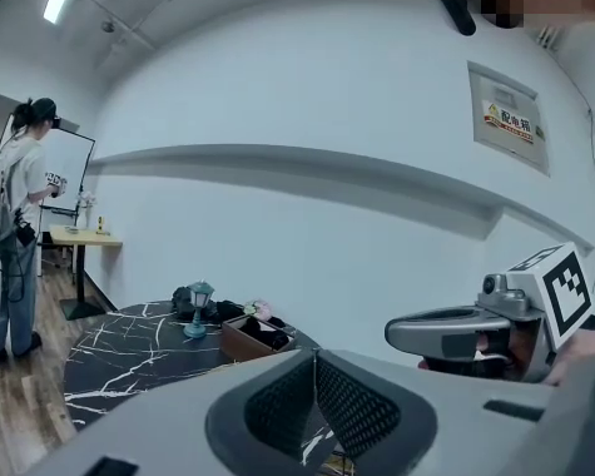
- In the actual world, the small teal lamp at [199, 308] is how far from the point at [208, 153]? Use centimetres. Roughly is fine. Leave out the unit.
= 91
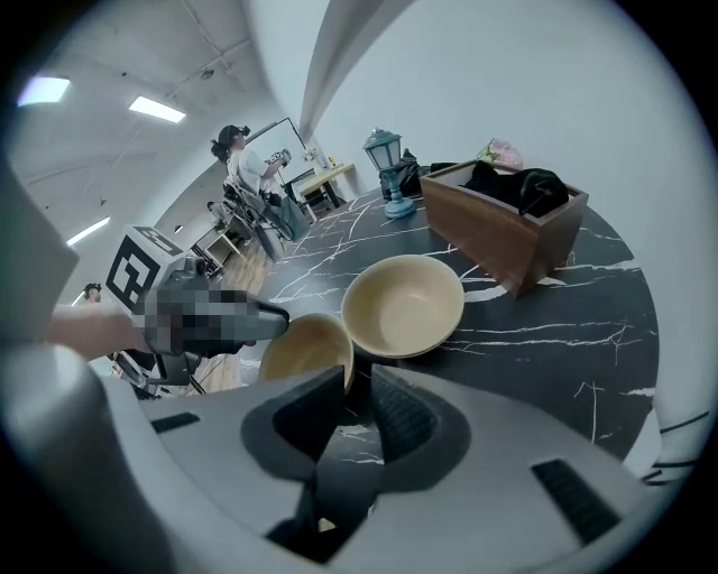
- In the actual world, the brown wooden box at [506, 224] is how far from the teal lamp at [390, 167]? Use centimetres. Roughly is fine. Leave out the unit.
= 26
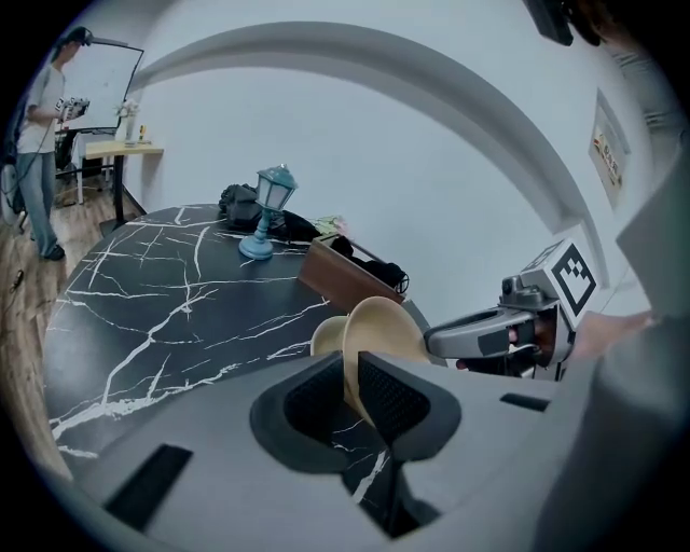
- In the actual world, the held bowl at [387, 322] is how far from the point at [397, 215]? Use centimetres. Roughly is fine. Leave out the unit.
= 53
